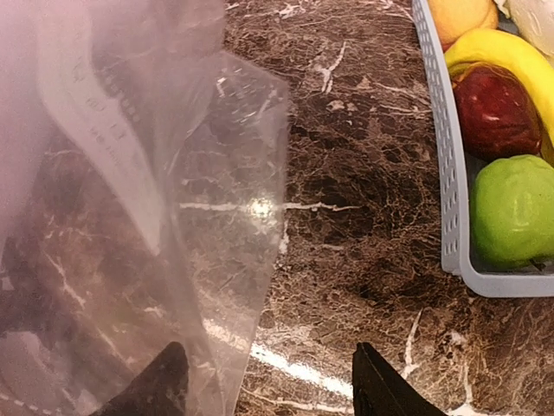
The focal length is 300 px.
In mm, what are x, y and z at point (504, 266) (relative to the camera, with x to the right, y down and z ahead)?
(147, 36, 143)

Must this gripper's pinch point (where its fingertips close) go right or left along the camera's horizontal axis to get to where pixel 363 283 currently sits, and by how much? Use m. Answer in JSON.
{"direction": "right", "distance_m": 0.073}

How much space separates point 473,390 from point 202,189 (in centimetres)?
29.7

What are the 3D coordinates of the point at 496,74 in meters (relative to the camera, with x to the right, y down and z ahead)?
(0.155, -0.091, 0.146)

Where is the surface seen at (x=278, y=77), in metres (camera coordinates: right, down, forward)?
(0.010, -0.136, 0.288)

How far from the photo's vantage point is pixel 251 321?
240mm

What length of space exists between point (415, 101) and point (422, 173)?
70mm

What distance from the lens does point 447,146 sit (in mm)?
172

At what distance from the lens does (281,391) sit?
21.7 cm

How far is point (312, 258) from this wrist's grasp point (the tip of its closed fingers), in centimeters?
14.7

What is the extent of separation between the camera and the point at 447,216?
182mm

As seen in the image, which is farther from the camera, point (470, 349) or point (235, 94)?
point (235, 94)

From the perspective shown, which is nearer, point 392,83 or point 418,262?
point 418,262

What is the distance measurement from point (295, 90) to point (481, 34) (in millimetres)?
183

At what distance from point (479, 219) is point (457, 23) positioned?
165mm

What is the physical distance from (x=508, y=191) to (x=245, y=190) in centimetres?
20.7

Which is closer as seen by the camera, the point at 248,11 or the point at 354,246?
the point at 354,246

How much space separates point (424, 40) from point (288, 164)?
167 mm

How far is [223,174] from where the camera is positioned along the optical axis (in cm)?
27.2

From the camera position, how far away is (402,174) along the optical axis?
0.740 ft

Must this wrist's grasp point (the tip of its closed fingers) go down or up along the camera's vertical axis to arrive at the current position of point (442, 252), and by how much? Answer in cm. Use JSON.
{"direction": "up", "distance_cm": 1.9}

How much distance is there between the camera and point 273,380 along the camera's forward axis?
0.222 metres

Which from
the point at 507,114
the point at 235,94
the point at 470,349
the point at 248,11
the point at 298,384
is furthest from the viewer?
the point at 248,11

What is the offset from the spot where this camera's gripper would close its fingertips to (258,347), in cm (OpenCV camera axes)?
(-0.9, 6.5, 14.0)

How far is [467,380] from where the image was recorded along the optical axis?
169 millimetres

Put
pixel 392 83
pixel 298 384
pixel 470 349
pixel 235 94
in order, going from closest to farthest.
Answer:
pixel 470 349 → pixel 298 384 → pixel 392 83 → pixel 235 94

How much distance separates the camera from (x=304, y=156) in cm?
25.8
